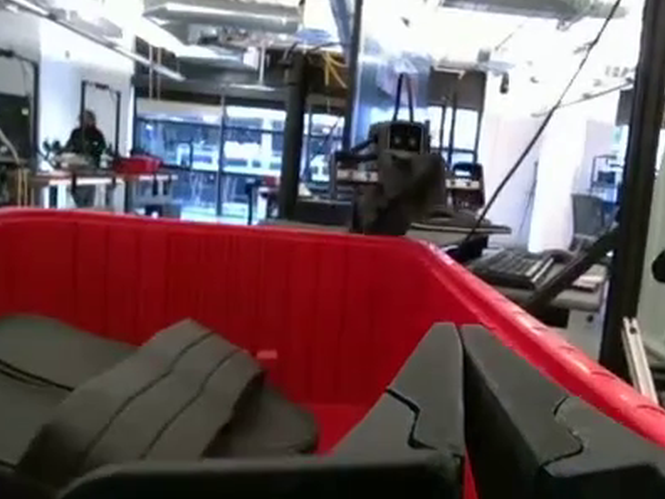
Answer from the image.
Measured from the camera, pixel [549, 231] is 14.6 feet away.
Pixel [578, 147] is at a depth of 14.5 feet.
The camera sees pixel [91, 91] at a depth of 19.1 feet.
Pixel [319, 313] appears at a camera distance of 1.9 feet.
In camera coordinates, pixel [284, 353] has a depth of 1.9 feet.
Along the camera's viewing axis, pixel [361, 293] is 1.9 feet out.
From where the picture was taken, pixel [31, 194] is about 15.2 feet away.
The distance separating pixel [31, 194] and pixel [578, 147] is roughly 14.7 feet.
